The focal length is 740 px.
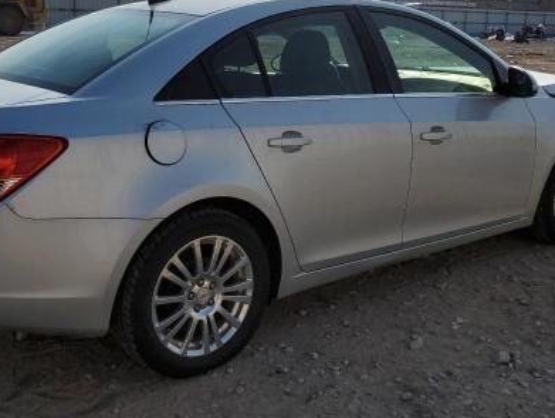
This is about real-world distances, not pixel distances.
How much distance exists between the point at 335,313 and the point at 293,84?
48.5 inches

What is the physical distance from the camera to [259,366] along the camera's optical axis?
3297 millimetres

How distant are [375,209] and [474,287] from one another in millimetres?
985

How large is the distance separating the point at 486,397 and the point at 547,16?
56274 mm

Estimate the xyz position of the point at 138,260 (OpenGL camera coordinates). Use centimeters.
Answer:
(-54, -20, -286)

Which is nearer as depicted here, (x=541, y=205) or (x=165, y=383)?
(x=165, y=383)

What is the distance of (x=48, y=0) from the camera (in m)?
40.7

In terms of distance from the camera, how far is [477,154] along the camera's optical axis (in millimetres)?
4056

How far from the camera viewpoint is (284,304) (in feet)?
12.9

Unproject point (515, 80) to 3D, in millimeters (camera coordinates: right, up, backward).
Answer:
(1339, 725, -4186)

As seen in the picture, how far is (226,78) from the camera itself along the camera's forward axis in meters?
3.14

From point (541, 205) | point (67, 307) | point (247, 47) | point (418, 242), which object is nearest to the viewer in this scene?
point (67, 307)

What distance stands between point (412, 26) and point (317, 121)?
1.02 metres

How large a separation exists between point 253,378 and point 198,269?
1.78 feet

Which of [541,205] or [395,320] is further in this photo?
[541,205]

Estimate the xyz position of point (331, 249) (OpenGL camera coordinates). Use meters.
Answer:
(0.25, -0.19, -3.52)

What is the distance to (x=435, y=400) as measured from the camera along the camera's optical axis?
3120 millimetres

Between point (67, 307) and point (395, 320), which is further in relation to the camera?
point (395, 320)

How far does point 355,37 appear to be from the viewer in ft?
12.1

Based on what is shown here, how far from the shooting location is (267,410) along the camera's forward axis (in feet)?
9.78

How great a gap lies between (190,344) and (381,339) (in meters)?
0.99

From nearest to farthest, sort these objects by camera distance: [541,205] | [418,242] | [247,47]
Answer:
[247,47] → [418,242] → [541,205]

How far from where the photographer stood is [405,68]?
12.6 ft
